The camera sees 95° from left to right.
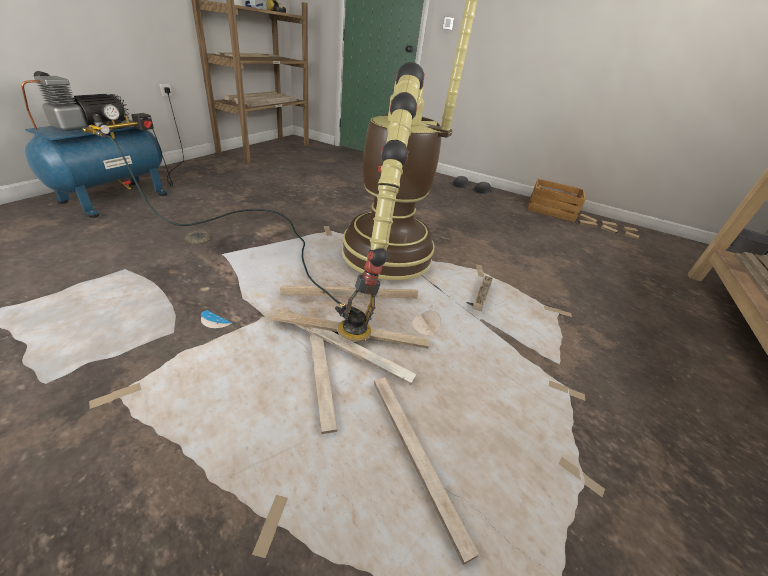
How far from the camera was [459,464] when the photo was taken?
1.142 meters

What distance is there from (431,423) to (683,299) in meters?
1.960

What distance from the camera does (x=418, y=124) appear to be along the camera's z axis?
1.647 meters

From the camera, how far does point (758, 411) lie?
58.55 inches

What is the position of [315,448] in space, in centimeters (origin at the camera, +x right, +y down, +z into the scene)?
(-22.1, 51.9, 113.0)

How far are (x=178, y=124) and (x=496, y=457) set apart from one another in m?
3.370

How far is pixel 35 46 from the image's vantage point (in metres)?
2.031

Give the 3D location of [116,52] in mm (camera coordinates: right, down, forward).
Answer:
(-1827, -1608, 2386)

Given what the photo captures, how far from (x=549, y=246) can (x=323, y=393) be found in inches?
79.94

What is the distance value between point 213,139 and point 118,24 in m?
1.032

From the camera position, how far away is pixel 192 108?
3.003 m

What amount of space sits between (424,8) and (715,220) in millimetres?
3017

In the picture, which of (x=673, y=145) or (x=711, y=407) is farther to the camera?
(x=673, y=145)

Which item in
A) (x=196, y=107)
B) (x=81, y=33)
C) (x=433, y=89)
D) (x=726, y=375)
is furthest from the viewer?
(x=433, y=89)

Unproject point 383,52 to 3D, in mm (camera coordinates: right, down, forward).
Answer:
(-5, -2261, 3356)

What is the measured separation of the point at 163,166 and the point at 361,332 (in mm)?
2557

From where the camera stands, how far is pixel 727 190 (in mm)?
2738

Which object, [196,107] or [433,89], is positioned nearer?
[196,107]

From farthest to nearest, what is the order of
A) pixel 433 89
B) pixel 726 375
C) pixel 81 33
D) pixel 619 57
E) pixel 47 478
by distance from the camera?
pixel 433 89
pixel 619 57
pixel 81 33
pixel 726 375
pixel 47 478

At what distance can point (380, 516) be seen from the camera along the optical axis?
0.993 m

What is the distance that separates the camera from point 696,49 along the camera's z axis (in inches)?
96.42

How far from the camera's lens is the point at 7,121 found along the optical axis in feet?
6.677

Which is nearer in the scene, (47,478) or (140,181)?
(47,478)
